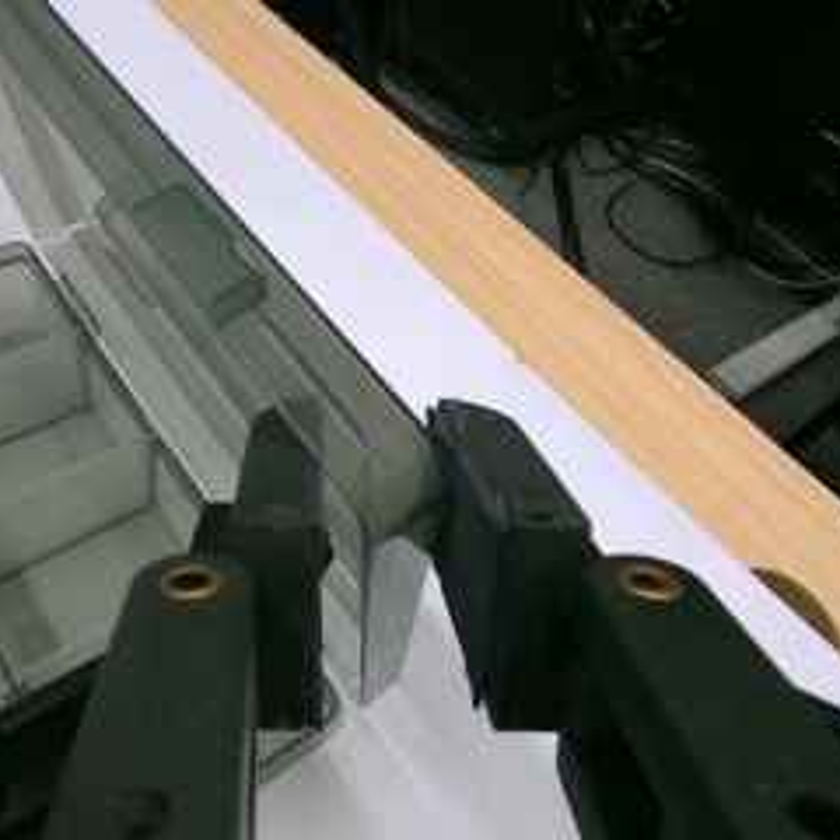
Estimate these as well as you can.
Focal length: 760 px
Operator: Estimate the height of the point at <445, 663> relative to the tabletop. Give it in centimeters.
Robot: Its height is 0.0cm.
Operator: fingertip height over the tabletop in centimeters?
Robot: I'd estimate 14.3cm.
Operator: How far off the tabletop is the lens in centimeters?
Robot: It's 23.3cm up.
